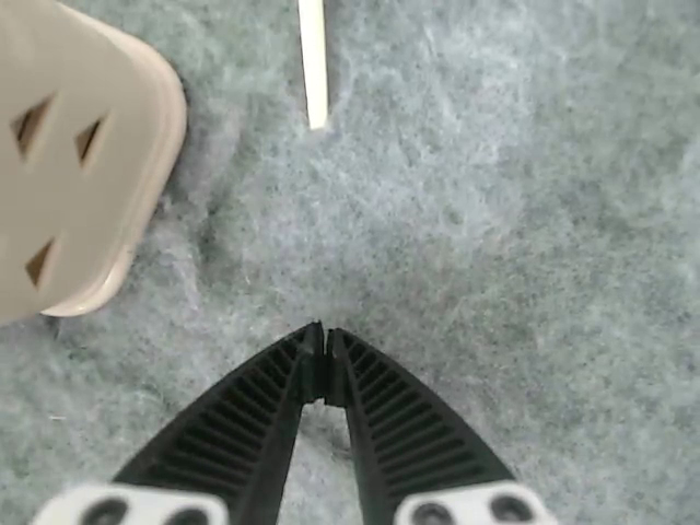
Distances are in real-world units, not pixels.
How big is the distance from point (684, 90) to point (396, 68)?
0.068 m

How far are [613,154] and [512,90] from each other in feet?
0.094

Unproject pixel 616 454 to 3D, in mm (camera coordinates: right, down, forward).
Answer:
(65, 48, 126)

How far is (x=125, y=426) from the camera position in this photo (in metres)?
0.133

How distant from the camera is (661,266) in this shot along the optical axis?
12.1cm

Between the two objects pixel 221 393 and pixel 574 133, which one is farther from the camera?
pixel 574 133

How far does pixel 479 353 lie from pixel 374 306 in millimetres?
29

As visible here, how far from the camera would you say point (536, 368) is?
0.125 m

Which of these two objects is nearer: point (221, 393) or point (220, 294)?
point (221, 393)

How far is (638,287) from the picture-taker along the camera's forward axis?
0.122m

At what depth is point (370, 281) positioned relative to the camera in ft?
0.412

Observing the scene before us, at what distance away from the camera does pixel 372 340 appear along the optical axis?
127 millimetres

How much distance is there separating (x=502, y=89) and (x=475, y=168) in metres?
0.020

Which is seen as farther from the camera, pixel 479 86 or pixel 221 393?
pixel 479 86

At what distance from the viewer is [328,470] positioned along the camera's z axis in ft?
0.428

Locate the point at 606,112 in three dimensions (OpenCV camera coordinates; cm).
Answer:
(5.9, -3.6, 11.8)

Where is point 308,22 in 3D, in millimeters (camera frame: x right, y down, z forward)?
(-12, -58, 118)

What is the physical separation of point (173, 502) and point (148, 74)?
0.091m

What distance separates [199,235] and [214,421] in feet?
0.173

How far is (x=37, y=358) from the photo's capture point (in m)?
0.133

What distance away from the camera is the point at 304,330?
0.121 metres
